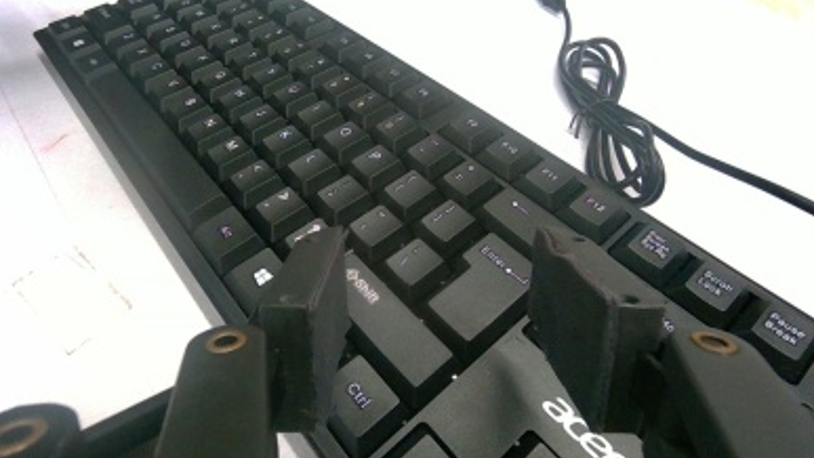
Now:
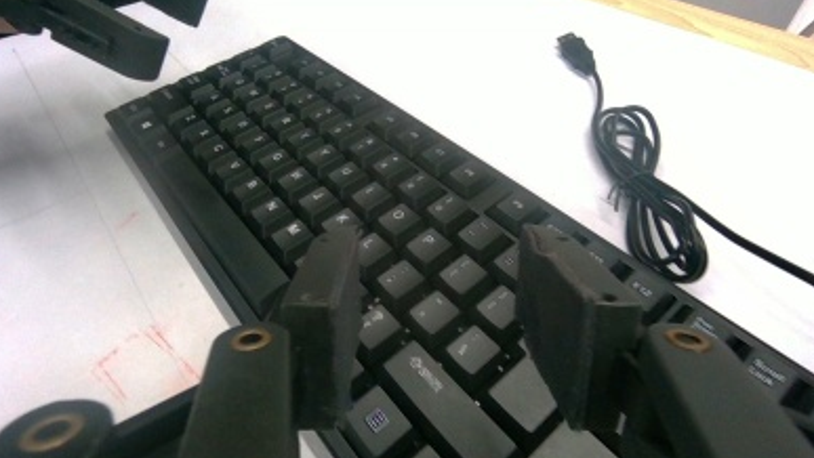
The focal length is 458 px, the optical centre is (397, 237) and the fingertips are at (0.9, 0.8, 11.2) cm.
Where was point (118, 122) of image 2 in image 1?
[48, 41]
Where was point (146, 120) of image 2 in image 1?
[78, 39]
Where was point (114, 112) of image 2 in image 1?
[44, 30]
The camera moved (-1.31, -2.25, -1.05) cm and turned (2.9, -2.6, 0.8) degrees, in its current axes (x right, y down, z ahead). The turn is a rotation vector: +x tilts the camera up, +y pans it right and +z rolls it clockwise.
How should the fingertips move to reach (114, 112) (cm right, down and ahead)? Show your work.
In image 1: (44, 30)
Lens distortion: small
Without the rotation = (44, 30) rotated by (-2.9, 2.6, -0.8) degrees = (80, 68)
Shift in y = 68 − 112 = -44 px
Pixels from centre = 68 − 237 = -169 px
Depth = (focal length × move down − pixels from centre × move ahead) ÷ shift = (458 × (-2.25) − (-169) × (-1.05)) ÷ (-44) = (-1030.5 − 177.45) ÷ (-44) = -1207.95 ÷ (-44) = 27.5 cm
Right of the camera ≈ -17.2 cm
Down from the camera ≈ -7.6 cm
Offset = (right, down, depth) − fingertips = (-17.2, -7.6, 27.5) − (0.9, 0.8, 11.2) = (-18.1, -8.4, 16.3) cm
Between the fingers? no
